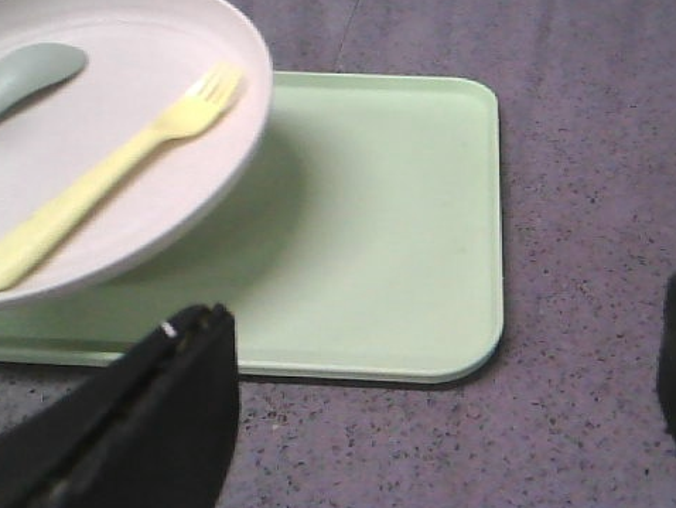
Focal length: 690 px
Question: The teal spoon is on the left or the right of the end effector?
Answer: left

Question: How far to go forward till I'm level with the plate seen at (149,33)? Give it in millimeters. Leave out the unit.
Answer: 339

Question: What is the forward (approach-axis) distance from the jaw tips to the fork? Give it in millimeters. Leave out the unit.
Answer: 195

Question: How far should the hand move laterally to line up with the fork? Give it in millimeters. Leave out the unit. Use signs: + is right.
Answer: -192

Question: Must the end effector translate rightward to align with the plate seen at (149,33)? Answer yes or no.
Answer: No.

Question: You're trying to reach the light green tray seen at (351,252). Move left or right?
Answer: left

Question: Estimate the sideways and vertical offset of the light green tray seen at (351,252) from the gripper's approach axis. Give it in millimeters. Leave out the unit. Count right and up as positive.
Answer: -48, -112

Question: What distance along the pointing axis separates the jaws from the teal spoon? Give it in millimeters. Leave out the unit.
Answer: 308

